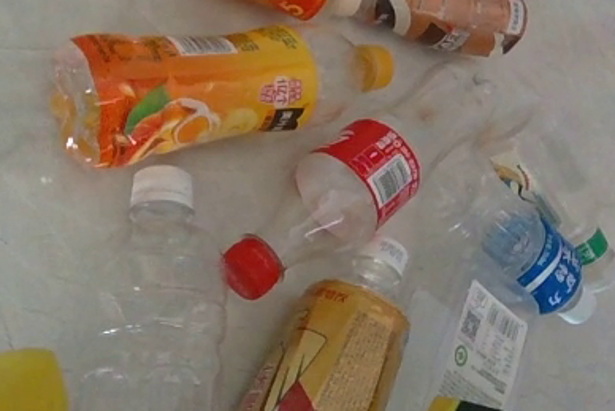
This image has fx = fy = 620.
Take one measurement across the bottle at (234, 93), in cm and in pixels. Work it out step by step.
Physical span ≈ 20.1 cm
Edge pixels: (51, 103), (383, 86)
Span in the image = √((383 − 51)² + (103 − 86)²) = 332 px
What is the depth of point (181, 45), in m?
0.308
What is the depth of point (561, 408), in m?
0.500
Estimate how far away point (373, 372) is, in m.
0.319
